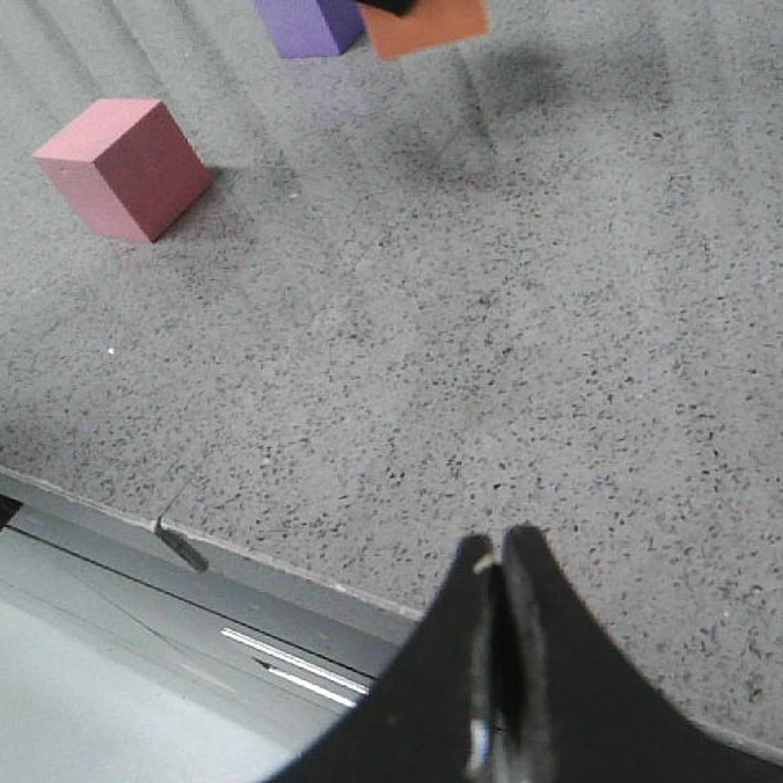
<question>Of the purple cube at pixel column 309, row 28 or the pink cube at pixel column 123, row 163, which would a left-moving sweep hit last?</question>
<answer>the pink cube</answer>
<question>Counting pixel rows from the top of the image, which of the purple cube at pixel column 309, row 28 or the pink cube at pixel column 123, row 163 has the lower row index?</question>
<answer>the purple cube</answer>
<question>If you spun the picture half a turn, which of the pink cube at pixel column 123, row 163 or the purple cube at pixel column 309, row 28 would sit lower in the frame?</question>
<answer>the purple cube</answer>
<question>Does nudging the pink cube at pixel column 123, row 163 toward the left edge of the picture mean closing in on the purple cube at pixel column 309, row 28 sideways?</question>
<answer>no</answer>
